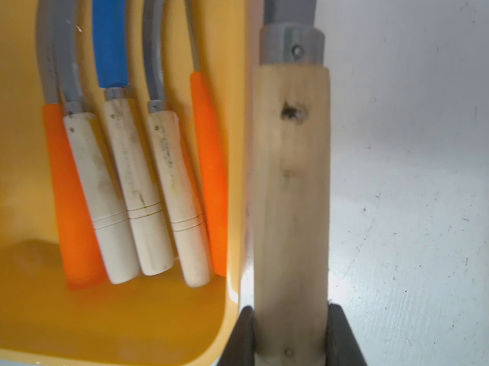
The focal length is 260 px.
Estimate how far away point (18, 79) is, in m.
0.210
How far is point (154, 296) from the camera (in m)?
0.193
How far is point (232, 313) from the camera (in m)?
0.141
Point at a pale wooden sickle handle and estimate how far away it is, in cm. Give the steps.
Location: (147, 218)
Endpoints: (116, 98), (160, 272)
Size in pixels = sqrt((160 - 116)**2 + (272 - 98)**2) = 179 px
True size ~ 11.9 cm
Depth = focal length * true size / size in pixels = 260 * 11.9 / 179 = 17.3 cm
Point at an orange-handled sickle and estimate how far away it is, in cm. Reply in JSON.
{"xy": [84, 272], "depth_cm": 20.1}
